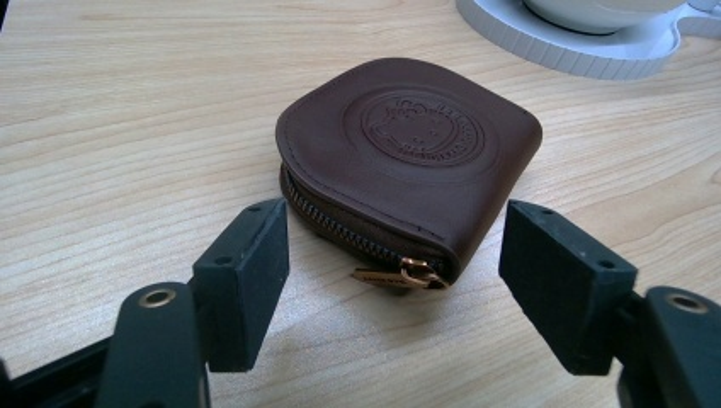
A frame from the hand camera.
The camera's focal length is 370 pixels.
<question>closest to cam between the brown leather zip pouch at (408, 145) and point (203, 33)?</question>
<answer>brown leather zip pouch at (408, 145)</answer>
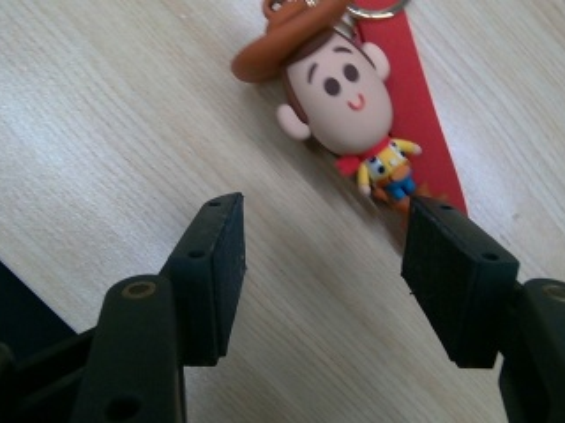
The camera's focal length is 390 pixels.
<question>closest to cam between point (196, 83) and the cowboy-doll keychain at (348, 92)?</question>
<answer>cowboy-doll keychain at (348, 92)</answer>
